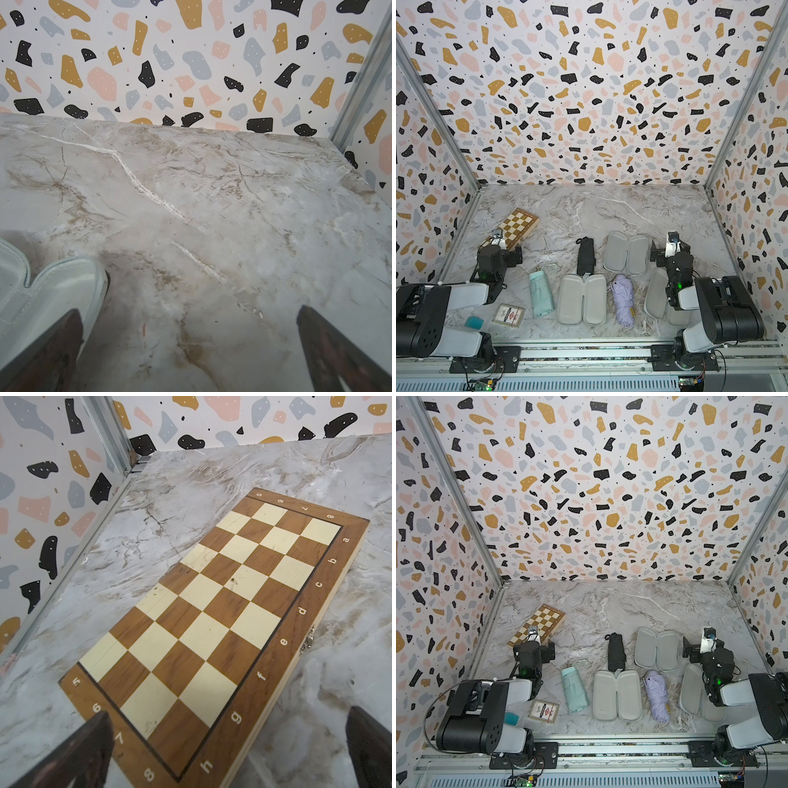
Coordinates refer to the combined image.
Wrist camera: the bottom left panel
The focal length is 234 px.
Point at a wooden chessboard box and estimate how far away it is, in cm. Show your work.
Pixel: (219, 605)
Endpoints: (115, 761), (357, 516)
Size in pixels = √((357 − 115)² + (761 − 516)²) = 344 px
Actual size ≈ 23.9 cm
Depth = focal length × actual size ÷ size in pixels = 234 × 23.9 ÷ 344 = 16.3 cm
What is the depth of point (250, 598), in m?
0.171
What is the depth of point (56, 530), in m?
0.332
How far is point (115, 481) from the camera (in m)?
0.440
